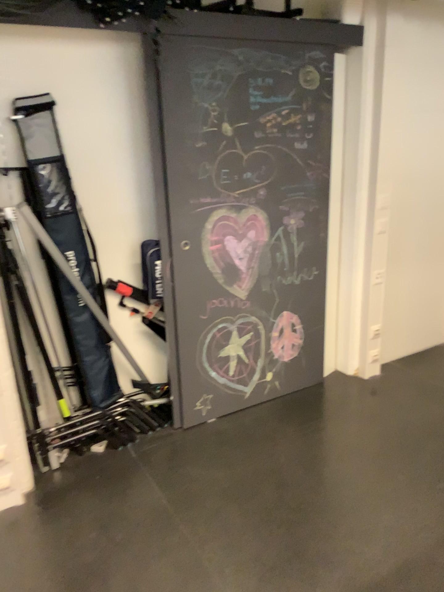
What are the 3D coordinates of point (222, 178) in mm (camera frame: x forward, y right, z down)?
(2498, 5, -571)

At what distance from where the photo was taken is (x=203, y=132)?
2.39 metres

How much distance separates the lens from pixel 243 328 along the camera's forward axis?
279 centimetres

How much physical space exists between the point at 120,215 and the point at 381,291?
177 cm

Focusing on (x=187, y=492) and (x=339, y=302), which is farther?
(x=339, y=302)

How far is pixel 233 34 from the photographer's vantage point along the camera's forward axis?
2305 mm

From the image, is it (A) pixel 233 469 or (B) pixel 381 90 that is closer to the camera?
(A) pixel 233 469

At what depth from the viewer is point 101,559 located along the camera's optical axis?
6.27ft

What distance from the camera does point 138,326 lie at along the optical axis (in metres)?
2.78

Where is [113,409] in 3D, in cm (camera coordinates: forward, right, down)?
(267, -59, 66)

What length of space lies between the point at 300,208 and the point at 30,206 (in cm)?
145

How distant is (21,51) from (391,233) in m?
2.35

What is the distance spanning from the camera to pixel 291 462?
2438 mm

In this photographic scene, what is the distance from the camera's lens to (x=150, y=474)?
2.40 meters

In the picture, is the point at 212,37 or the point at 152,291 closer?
the point at 212,37

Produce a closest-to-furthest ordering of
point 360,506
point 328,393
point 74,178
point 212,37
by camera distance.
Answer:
point 360,506 → point 212,37 → point 74,178 → point 328,393

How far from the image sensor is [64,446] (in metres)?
2.52

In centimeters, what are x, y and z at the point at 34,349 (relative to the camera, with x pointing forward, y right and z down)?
(252, -96, 31)

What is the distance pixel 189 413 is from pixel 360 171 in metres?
1.72

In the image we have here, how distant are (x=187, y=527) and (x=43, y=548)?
1.91 feet

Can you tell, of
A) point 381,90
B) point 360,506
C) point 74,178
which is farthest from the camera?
point 381,90

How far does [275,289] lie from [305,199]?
548 millimetres

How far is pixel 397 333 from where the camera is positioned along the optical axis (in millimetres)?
3473
